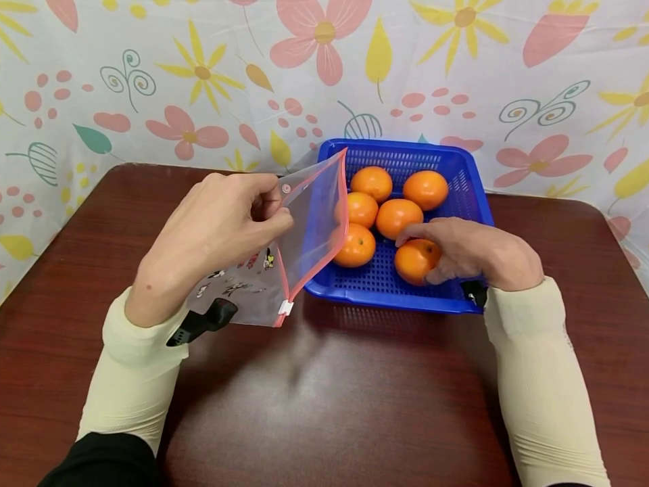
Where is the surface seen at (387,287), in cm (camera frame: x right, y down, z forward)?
(10.0, 7.8, 51.5)

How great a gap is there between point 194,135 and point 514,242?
0.561 metres

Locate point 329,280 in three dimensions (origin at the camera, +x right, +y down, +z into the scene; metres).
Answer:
(0.008, 0.066, 0.517)

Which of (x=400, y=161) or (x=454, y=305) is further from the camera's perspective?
(x=400, y=161)

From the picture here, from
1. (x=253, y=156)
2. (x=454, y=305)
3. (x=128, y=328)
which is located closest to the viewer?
(x=128, y=328)

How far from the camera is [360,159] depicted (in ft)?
1.970

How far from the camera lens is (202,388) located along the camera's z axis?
0.418 metres

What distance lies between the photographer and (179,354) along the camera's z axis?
0.303m

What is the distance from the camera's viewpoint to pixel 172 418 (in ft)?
1.277

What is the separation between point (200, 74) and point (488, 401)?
25.67 inches

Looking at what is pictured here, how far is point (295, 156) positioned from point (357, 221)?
203 millimetres

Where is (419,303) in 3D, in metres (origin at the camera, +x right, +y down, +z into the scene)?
(0.114, 0.080, 0.389)

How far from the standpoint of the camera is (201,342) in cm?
45.5

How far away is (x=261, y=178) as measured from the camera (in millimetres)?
293

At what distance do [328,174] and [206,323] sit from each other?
9.73 inches

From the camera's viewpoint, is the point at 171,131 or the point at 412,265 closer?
the point at 412,265

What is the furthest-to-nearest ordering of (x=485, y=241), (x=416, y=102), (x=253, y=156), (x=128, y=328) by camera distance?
(x=253, y=156), (x=416, y=102), (x=485, y=241), (x=128, y=328)

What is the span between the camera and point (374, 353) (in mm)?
454

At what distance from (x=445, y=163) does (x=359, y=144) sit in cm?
16.0

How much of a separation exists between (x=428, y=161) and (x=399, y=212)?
0.488ft

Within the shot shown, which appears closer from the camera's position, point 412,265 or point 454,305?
point 454,305

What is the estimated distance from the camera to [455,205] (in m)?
0.558

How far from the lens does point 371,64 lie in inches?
18.30
